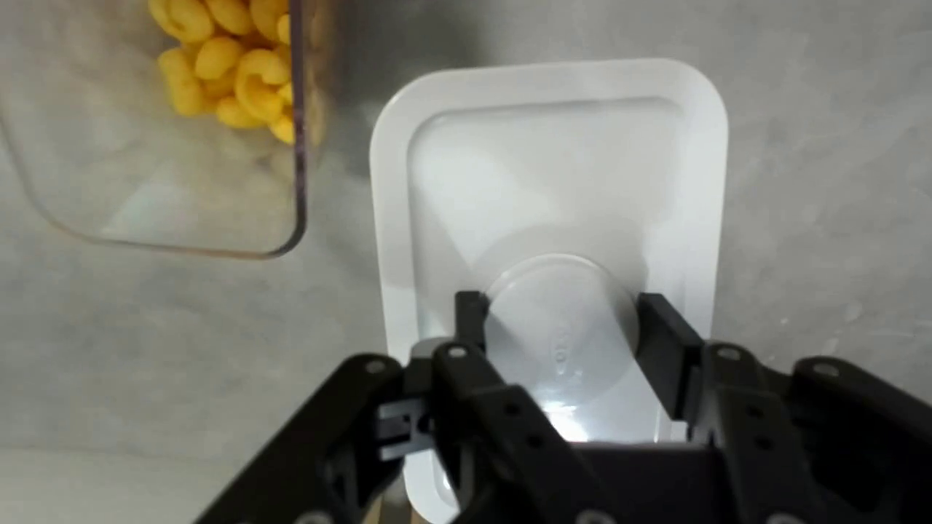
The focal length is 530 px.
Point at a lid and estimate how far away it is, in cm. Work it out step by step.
Position in the image: (548, 162)
Edges: (378, 250), (717, 250)
Apparent size = 717 - 378 = 339 px
Physical size ~ 11.0 cm
Distance = focal length * physical size / apparent size = 530 * 11.0 / 339 = 17.2 cm
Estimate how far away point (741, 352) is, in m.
0.125
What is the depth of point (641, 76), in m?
0.156
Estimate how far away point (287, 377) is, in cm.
47.3
